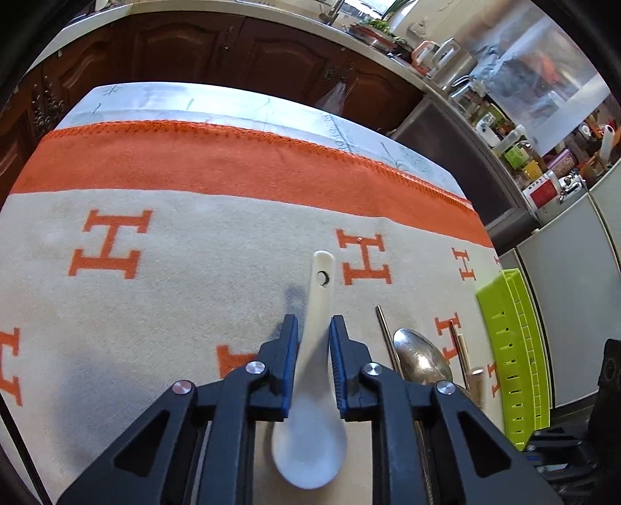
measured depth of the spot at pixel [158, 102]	16.4 centimetres
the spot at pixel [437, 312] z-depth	18.7 centimetres
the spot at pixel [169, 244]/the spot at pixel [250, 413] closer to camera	The spot at pixel [250, 413]
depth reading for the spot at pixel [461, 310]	20.8 centimetres
